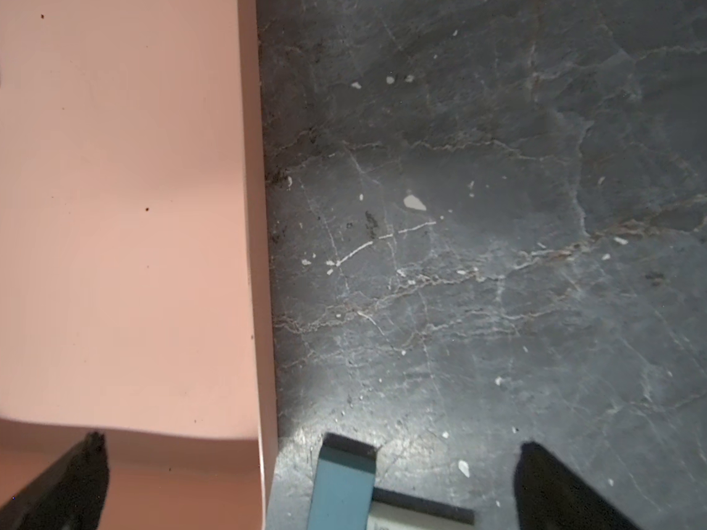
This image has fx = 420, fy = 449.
**Question:** sideways and vertical correction to aim the gripper at the blue eraser at column 343, row 487? A rough figure will do.
**Answer:** The gripper is lined up with the blue eraser at column 343, row 487 once it moves 1 cm right and 9 cm down.

**Question:** Along the approach direction, how far is the salmon-pink storage box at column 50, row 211 past the fingertips? A rough figure will do.
**Answer:** In the pointing direction, the distance still to close between the jaws and the salmon-pink storage box is 12 cm.

**Question:** Distance and direction, both horizontal and vertical, from the gripper's aim to the salmon-pink storage box? A rough figure will do.
**Answer:** Aiming the tool tip at the salmon-pink storage box without moving forward requires 13 cm left and 0 cm up.

**Question:** Along the approach axis only, how far from the fingertips to the blue eraser at column 343, row 487? A rough figure will do.
**Answer:** Projected onto the approach axis, the distance from the fingertips to the blue eraser at column 343, row 487 comes to 5 cm.

